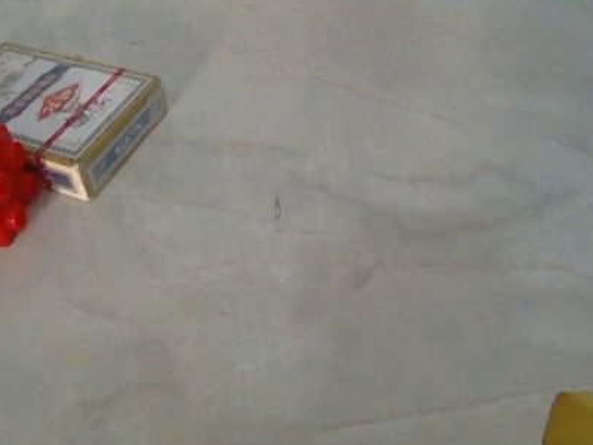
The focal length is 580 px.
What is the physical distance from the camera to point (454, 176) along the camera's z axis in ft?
0.726

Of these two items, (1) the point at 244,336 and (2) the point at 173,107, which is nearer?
(1) the point at 244,336

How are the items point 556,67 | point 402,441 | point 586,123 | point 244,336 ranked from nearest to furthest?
1. point 402,441
2. point 244,336
3. point 586,123
4. point 556,67

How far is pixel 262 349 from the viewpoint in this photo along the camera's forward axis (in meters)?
0.175

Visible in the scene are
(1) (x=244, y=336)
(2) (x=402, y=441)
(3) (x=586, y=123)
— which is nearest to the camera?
(2) (x=402, y=441)

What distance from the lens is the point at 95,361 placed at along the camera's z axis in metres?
0.172

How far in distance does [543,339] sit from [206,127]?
0.485 feet

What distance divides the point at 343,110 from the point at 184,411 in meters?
0.143

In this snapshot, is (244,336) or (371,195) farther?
(371,195)

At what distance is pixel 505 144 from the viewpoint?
0.233 m

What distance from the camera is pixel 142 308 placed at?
184 mm

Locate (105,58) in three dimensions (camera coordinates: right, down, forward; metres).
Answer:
(-0.095, -0.081, 0.279)

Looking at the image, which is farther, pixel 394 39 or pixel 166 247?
pixel 394 39

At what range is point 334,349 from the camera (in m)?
0.175

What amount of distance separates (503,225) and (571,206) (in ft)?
0.088

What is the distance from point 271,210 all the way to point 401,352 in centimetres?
6.9

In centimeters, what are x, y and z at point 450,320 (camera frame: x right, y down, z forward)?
(4.6, 3.0, 18.2)

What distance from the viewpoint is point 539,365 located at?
6.77 inches

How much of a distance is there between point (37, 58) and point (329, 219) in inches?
5.92

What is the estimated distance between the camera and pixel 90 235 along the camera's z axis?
0.669 feet

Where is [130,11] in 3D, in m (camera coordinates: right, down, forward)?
(-0.091, -0.116, 0.308)

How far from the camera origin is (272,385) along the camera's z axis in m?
0.167

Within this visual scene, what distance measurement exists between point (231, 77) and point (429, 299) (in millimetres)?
140
